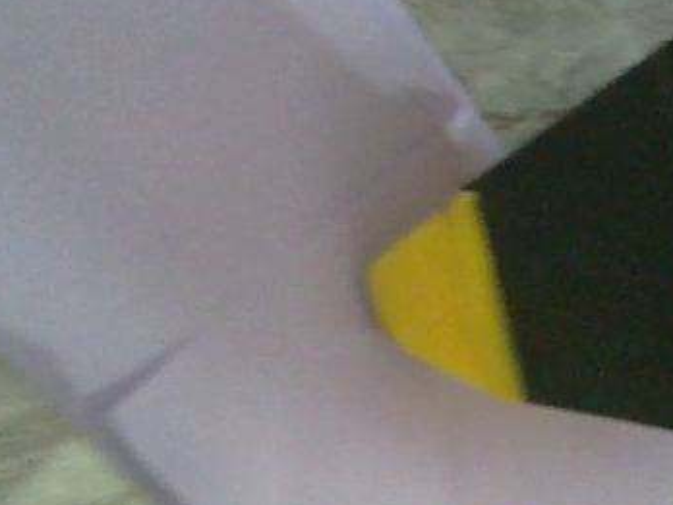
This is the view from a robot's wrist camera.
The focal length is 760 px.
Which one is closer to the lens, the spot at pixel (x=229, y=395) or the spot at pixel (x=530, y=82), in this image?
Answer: The spot at pixel (x=229, y=395)
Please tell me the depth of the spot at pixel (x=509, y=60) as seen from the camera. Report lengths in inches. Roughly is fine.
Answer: 7in
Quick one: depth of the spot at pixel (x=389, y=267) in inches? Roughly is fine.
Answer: 5in
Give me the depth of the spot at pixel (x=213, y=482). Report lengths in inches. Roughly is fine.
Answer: 5in
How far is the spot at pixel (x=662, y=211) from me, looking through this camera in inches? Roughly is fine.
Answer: 4in
